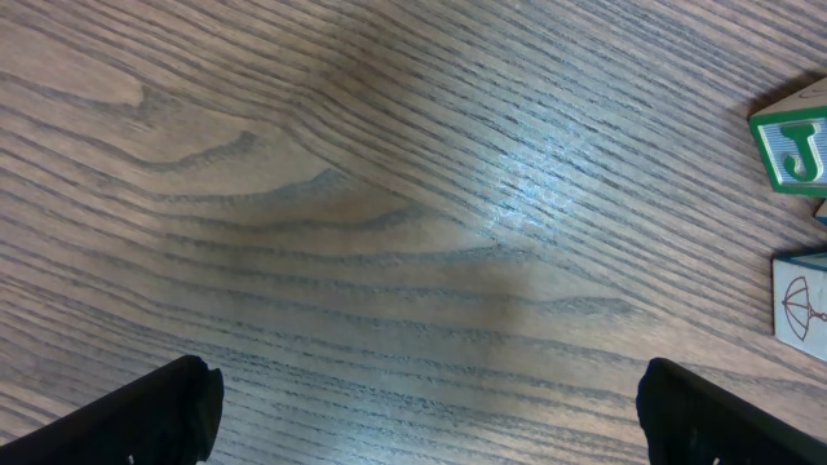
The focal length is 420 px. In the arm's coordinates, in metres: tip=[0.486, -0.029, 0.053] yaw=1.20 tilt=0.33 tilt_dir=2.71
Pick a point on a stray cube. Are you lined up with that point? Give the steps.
Stray cube: pixel (788, 124)
Going straight down, the gripper lands at: (409, 306)
Error right in the image ≈ 0.115 m
Error up in the image ≈ 0.064 m
Image right, in the arm's axes = (cos(yaw), sin(yaw)) = (cos(1.20), sin(1.20)) = (0.362, 0.932)
Image up, in the arm's axes = (-sin(yaw), cos(yaw)) = (-0.932, 0.362)
Move = error right × image right + error up × image up = 0.115 × (0.362, 0.932) + 0.064 × (-0.932, 0.362) = (-0.018, 0.130) m
New position = tip + move = (0.486, -0.029) + (-0.018, 0.130) = (0.468, 0.101) m
Distance to move = √((-0.018)² + 0.130²) = 0.131 m
Lined up (within 0.02 m)? 0.131 ≥ 0.02, so no
